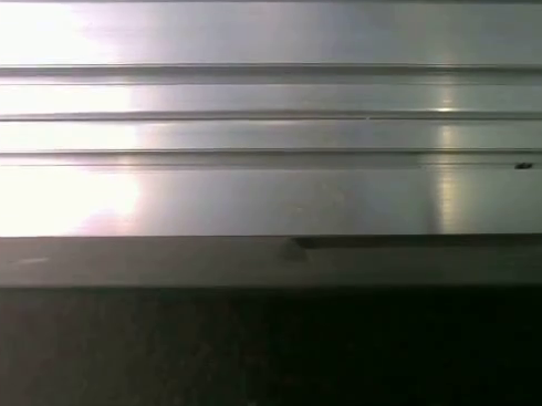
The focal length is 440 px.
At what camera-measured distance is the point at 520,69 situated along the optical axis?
0.671ft

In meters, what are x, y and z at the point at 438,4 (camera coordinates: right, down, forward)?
(0.080, -0.094, 0.203)

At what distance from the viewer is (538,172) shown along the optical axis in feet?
0.680

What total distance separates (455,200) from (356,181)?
49 mm

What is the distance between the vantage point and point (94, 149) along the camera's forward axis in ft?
0.696

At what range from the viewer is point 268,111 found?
0.690ft

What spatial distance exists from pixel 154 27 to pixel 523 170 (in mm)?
191

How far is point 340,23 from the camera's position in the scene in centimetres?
20.5

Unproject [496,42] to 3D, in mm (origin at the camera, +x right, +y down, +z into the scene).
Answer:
(108, -77, 202)

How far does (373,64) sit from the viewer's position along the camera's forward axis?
0.669ft

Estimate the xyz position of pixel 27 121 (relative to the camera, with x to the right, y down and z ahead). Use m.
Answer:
(-0.116, -0.039, 0.215)

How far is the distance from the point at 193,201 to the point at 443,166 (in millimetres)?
123

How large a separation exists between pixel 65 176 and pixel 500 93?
0.214 metres

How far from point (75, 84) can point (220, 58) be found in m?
0.070

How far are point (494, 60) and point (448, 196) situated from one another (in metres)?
0.069

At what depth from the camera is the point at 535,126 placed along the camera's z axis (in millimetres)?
207

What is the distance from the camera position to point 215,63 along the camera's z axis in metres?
0.206

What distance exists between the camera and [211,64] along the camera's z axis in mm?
207
